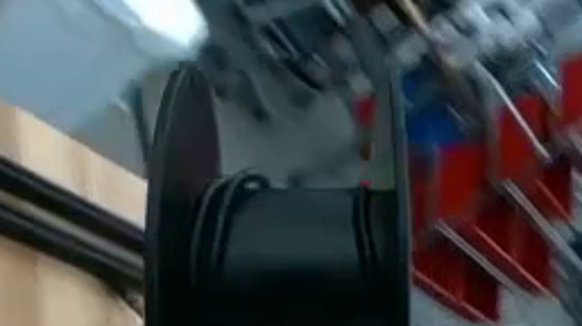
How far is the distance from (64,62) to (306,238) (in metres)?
1.745

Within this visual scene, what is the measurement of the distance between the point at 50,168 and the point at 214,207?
64.6 cm

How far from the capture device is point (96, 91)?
1.890 m

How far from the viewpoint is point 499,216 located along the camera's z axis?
3332 mm

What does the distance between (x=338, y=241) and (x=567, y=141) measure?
311.0cm

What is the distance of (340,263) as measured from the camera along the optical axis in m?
0.119

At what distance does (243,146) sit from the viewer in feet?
11.499

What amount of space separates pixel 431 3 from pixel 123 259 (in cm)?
357.3

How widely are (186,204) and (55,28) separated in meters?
1.690

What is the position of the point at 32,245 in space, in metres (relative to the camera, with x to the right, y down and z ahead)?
(-0.224, 0.073, 0.644)

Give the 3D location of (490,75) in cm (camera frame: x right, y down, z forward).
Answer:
(94.9, -40.8, 347.9)

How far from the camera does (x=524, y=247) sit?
346.1 centimetres

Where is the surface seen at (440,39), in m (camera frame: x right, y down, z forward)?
(0.716, -0.580, 3.519)

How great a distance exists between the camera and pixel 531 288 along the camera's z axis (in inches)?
139.93

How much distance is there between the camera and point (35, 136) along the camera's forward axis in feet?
2.460

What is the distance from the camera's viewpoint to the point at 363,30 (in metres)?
3.933

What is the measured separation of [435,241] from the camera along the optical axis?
3.296m
